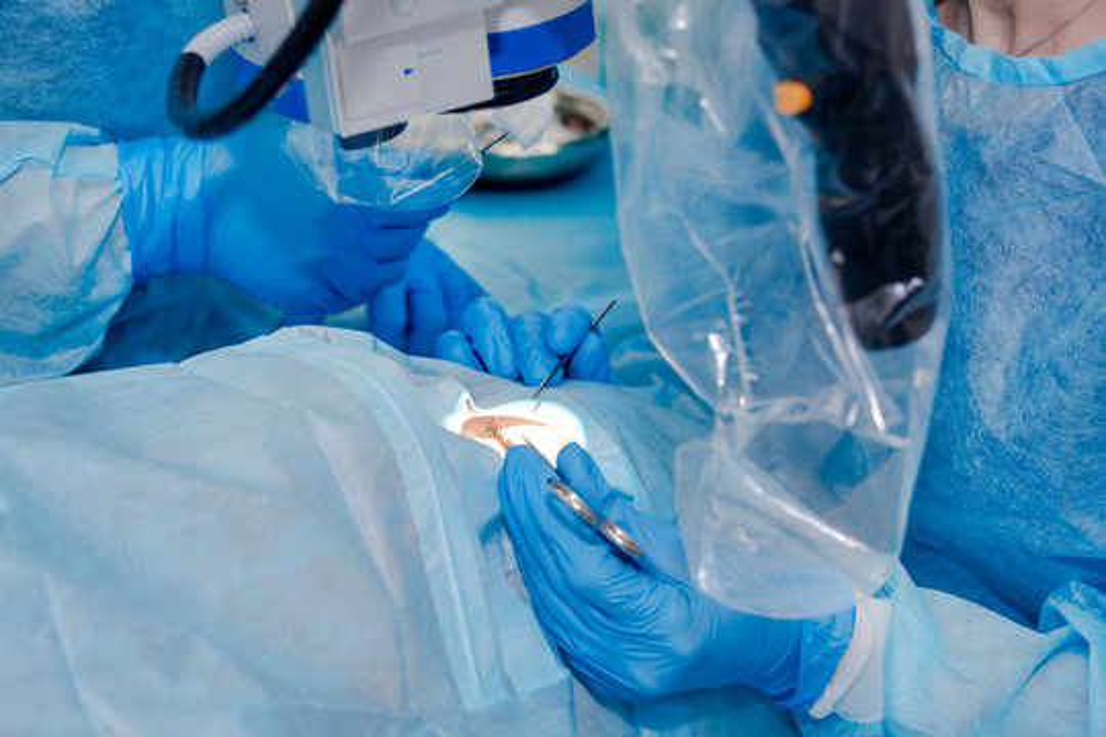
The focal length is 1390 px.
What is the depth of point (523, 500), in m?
0.728
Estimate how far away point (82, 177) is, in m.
0.904
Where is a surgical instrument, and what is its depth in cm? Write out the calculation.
Location: (568, 355)
Endpoints: (533, 400), (615, 299)
Size in pixels = √((615 − 533)² + (400 − 299)²) = 130 px
Physical size ≈ 8.5 cm
Depth = focal length × physical size ÷ size in pixels = 1390 × 8.5 ÷ 130 = 90.9 cm
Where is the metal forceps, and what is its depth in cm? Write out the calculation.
Location: (594, 516)
Endpoints: (523, 439), (640, 559)
Size in pixels = √((640 − 523)² + (559 − 439)²) = 168 px
Physical size ≈ 8.4 cm
Depth = focal length × physical size ÷ size in pixels = 1390 × 8.4 ÷ 168 = 69.5 cm
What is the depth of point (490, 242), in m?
1.176
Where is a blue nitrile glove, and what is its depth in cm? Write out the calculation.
Location: (648, 600)
Endpoints: (500, 502), (816, 699)
Size in pixels = √((816 − 500)² + (699 − 502)²) = 372 px
Physical size ≈ 19.3 cm
Depth = focal length × physical size ÷ size in pixels = 1390 × 19.3 ÷ 372 = 72.1 cm
